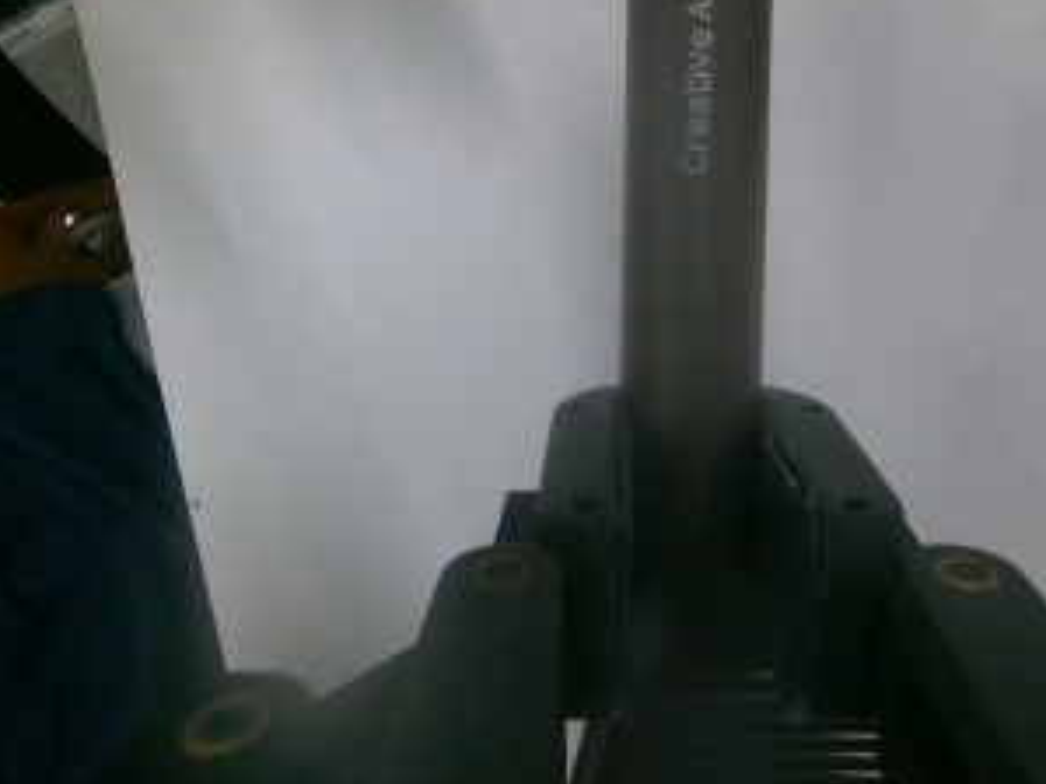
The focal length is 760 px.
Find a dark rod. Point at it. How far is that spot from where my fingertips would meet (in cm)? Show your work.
Where the fingertips would meet: at (677, 459), depth ~ 11.2 cm
Dark rod: at (697, 22), depth ~ 7.5 cm
Ahead = object depth - fingertip depth = 7.5 - 11.2 = -3.7 cm
Right of the fingertips ~ -0.1 cm
Down from the fingertips ~ -4.6 cm
Distance = sqrt(ahead**2 + right**2 + down**2) = sqrt((-3.7)**2 + (-0.1)**2 + (-4.6)**2) = 5.9 cm
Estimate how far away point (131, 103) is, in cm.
21.3
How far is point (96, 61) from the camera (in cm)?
21.7
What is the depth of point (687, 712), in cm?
8.5
